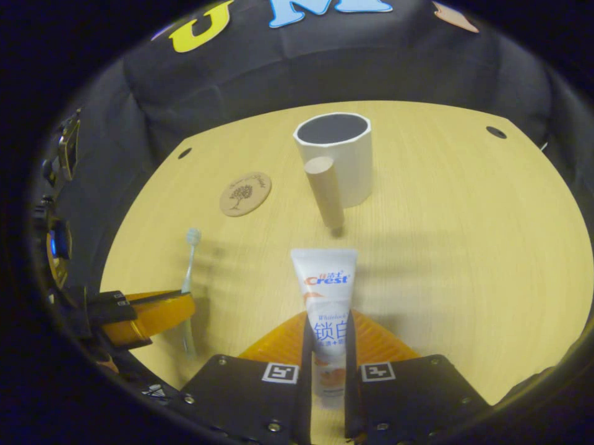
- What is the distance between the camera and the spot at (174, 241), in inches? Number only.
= 12.6
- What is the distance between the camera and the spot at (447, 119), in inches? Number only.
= 11.9
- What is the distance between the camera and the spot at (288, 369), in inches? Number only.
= 2.5
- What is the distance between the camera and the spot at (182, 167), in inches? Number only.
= 19.0
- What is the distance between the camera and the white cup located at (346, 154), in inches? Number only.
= 6.7
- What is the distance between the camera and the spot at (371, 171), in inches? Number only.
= 8.2
